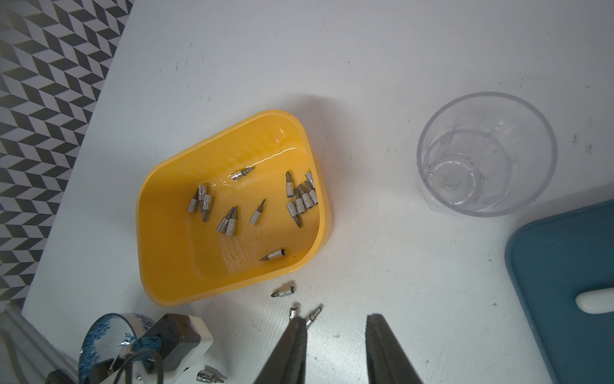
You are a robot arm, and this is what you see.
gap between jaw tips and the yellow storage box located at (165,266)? Something like 27.6 cm.
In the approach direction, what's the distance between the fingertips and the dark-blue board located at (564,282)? 8.0 cm more.
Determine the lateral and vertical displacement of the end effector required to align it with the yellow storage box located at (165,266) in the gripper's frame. Move 20.2 cm to the left and 11.3 cm down.
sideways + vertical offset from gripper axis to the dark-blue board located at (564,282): To line the gripper up with the dark-blue board located at (564,282) in its own frame, it should move 21.9 cm to the right and 6.2 cm down.
